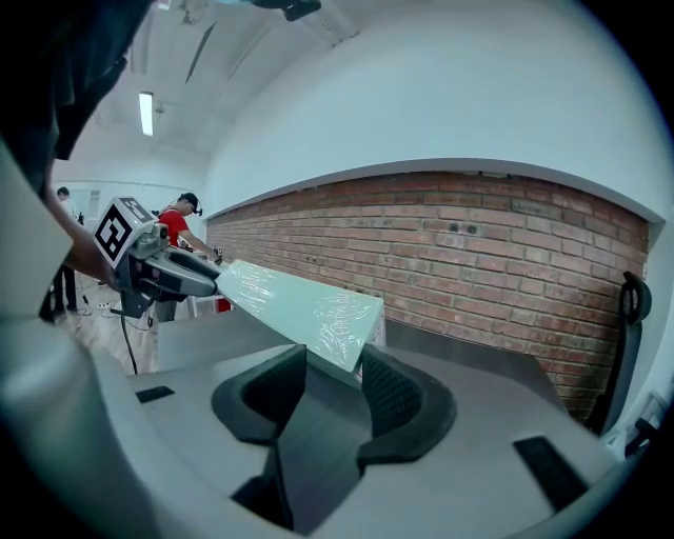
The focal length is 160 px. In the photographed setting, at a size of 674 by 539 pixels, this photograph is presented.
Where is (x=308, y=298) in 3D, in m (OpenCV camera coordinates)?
(-0.021, 0.026, 0.125)

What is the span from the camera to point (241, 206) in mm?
1708

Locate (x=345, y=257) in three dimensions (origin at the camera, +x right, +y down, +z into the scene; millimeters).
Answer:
(64, -48, 854)

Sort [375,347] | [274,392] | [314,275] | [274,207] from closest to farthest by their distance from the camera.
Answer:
[274,392]
[375,347]
[314,275]
[274,207]

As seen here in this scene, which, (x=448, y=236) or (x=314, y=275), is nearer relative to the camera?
(x=448, y=236)

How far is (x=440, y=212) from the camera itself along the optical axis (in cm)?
56.2

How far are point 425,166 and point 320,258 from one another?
2.367 ft

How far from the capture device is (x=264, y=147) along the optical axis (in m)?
1.133

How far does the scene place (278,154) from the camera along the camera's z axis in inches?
39.25

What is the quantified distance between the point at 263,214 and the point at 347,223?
3.066 ft

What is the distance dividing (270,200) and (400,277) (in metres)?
1.247

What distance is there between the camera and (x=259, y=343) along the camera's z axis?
43.4 cm

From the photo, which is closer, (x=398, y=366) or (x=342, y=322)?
(x=398, y=366)

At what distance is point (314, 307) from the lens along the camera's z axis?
0.388ft

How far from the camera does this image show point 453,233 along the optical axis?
53.8cm

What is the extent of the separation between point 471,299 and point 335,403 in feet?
1.978

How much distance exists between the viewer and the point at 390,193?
0.687 m

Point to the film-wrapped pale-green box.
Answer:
(300, 305)
